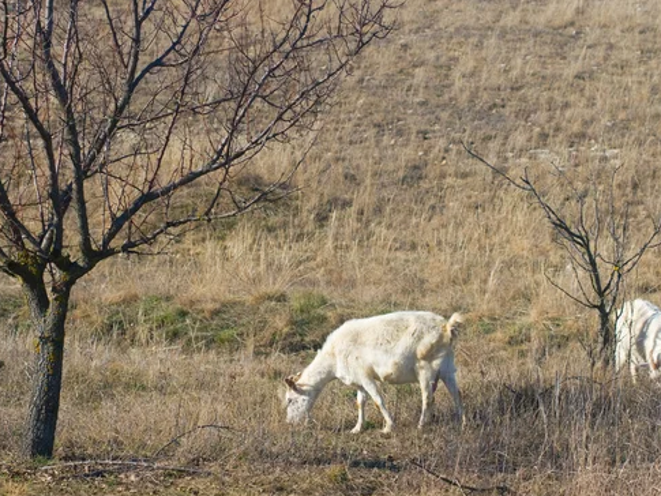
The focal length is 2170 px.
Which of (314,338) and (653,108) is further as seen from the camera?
(653,108)

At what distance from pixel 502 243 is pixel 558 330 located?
21.8 ft

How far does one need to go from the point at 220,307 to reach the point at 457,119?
15451mm

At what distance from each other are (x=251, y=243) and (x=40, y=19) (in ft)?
62.5

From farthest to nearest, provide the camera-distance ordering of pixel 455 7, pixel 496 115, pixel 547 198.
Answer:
pixel 455 7, pixel 496 115, pixel 547 198

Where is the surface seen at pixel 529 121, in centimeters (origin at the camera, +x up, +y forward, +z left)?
(230, 3953, -362)

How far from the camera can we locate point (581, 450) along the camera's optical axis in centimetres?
1343

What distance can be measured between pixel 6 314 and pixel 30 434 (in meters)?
11.6

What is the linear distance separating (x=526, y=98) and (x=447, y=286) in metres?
14.7

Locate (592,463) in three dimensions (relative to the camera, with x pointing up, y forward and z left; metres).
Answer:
(-1.35, 13.52, -1.63)

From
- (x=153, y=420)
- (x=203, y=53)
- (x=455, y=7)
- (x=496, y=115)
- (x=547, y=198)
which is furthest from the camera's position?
(x=455, y=7)

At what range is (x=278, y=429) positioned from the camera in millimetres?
15591

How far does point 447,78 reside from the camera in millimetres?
43299

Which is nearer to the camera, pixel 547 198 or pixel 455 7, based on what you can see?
pixel 547 198

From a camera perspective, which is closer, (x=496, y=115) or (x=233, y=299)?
(x=233, y=299)

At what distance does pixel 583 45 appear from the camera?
46.4 m

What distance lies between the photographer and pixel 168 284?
26.7 metres

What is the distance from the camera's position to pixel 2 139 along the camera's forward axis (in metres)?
13.0

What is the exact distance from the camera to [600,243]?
29387 millimetres

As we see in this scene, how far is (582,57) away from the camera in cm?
4479

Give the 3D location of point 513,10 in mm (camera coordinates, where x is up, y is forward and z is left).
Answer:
(5569, 50813, -4277)

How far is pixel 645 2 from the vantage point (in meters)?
52.6

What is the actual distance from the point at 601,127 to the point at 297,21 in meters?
26.5
